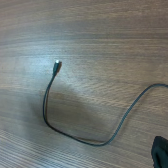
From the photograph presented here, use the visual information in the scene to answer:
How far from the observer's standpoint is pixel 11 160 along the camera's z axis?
16.49 inches

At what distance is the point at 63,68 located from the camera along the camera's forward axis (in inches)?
15.98

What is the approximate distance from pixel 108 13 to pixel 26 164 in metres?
0.43

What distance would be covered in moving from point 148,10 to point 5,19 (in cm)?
44.6

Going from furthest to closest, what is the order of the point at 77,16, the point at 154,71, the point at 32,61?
the point at 32,61
the point at 77,16
the point at 154,71

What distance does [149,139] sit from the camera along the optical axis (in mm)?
309

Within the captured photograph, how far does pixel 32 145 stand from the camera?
402 mm

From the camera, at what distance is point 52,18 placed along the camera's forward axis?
1.465ft

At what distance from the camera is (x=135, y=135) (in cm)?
31.9

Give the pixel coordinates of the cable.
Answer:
(97, 145)

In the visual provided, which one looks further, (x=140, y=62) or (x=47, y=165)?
(x=47, y=165)

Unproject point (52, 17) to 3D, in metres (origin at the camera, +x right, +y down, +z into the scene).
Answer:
(-0.089, -0.188, 0.447)

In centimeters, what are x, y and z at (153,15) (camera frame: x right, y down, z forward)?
(14.7, -14.6, 34.5)

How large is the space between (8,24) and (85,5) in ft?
0.90

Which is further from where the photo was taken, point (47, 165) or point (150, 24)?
point (47, 165)

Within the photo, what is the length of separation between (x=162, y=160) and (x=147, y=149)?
25.0 cm

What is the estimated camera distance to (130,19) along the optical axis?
36.3 cm

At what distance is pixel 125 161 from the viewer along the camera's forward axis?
318 millimetres
